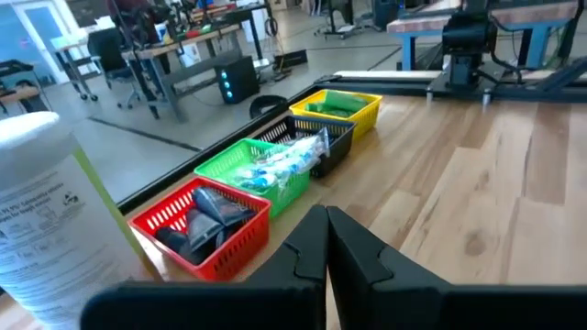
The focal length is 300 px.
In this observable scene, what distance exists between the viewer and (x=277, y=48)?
439.7cm

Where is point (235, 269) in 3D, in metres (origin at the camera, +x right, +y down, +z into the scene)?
(-0.068, 0.114, 0.335)

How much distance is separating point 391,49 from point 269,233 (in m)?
4.246

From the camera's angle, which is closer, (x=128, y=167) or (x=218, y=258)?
(x=218, y=258)

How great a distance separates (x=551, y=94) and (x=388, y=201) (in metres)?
0.416

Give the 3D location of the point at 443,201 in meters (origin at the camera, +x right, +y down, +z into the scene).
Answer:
(0.191, 0.043, 0.382)

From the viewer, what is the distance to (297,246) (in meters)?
0.071

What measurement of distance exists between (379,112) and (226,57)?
315.2cm

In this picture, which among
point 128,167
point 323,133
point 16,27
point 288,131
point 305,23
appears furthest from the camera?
point 305,23

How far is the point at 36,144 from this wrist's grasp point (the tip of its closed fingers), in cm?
22.6

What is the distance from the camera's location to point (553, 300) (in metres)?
0.035

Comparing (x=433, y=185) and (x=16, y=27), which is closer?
(x=433, y=185)

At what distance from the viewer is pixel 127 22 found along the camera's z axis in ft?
7.994

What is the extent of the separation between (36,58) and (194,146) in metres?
3.044

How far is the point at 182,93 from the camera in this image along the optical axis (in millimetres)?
3713

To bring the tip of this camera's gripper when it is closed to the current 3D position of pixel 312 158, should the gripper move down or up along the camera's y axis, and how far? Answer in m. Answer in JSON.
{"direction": "up", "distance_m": 0.031}

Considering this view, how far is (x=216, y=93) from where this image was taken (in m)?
3.812

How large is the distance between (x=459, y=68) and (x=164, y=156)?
2.438m

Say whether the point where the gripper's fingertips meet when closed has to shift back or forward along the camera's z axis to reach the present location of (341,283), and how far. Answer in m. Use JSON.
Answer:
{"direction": "back", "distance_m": 0.033}

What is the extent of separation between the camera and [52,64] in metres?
3.981

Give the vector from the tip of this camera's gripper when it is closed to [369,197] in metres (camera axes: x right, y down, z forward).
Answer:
(0.092, 0.022, 0.302)

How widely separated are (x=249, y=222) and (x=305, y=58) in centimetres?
407.6

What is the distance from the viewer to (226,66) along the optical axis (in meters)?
3.262

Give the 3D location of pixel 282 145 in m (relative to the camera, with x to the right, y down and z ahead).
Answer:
(-0.020, -0.034, 0.448)

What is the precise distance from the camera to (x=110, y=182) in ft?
7.610

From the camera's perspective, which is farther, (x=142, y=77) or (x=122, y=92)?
(x=122, y=92)

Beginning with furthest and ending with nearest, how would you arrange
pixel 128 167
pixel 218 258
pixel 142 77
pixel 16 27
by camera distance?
pixel 16 27
pixel 142 77
pixel 128 167
pixel 218 258
